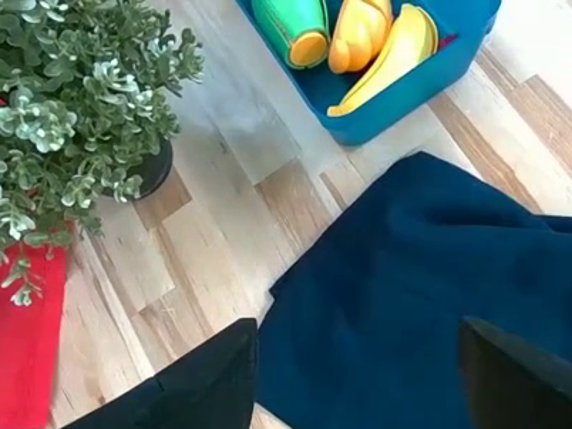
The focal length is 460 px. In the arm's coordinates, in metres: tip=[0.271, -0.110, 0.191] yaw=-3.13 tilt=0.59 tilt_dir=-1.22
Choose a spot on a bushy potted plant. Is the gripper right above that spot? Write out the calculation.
Bushy potted plant: pixel (17, 121)
Going straight down, the gripper lands at: (402, 345)
Error right in the image ~ -0.141 m
Error up in the image ~ 0.085 m
Image right, in the arm's axes = (cos(yaw), sin(yaw)) = (cos(-3.13), sin(-3.13)) = (-1.000, -0.012)
Image up, in the arm's axes = (-sin(yaw), cos(yaw)) = (0.012, -1.000)
Move = error right * image right + error up * image up = -0.141 * (-1.000, -0.012) + 0.085 * (0.012, -1.000) = (0.142, -0.083) m
Goal = tip + move = (0.271, -0.110) + (0.142, -0.083) = (0.413, -0.193) m
Length of the move = sqrt(0.142**2 + (-0.083)**2) = 0.164 m
Lined up (within 0.02 m)? 0.164 >= 0.02, so no
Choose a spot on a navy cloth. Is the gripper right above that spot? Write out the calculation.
Navy cloth: pixel (438, 254)
Going straight down, the gripper lands at: (402, 345)
Error right in the image ~ 0.024 m
Error up in the image ~ 0.054 m
Image right, in the arm's axes = (cos(yaw), sin(yaw)) = (cos(-3.13), sin(-3.13)) = (-1.000, -0.012)
Image up, in the arm's axes = (-sin(yaw), cos(yaw)) = (0.012, -1.000)
Move = error right * image right + error up * image up = 0.024 * (-1.000, -0.012) + 0.054 * (0.012, -1.000) = (-0.023, -0.054) m
Goal = tip + move = (0.271, -0.110) + (-0.023, -0.054) = (0.248, -0.164) m
Length of the move = sqrt((-0.023)**2 + (-0.054)**2) = 0.059 m
Lined up (within 0.02 m)? 0.059 >= 0.02, so no
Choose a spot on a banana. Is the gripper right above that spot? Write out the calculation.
Banana: pixel (413, 40)
Going straight down, the gripper lands at: (402, 345)
Error right in the image ~ 0.014 m
Error up in the image ~ 0.193 m
Image right, in the arm's axes = (cos(yaw), sin(yaw)) = (cos(-3.13), sin(-3.13)) = (-1.000, -0.012)
Image up, in the arm's axes = (-sin(yaw), cos(yaw)) = (0.012, -1.000)
Move = error right * image right + error up * image up = 0.014 * (-1.000, -0.012) + 0.193 * (0.012, -1.000) = (-0.012, -0.193) m
Goal = tip + move = (0.271, -0.110) + (-0.012, -0.193) = (0.259, -0.303) m
Length of the move = sqrt((-0.012)**2 + (-0.193)**2) = 0.193 m
Lined up (within 0.02 m)? 0.193 >= 0.02, so no
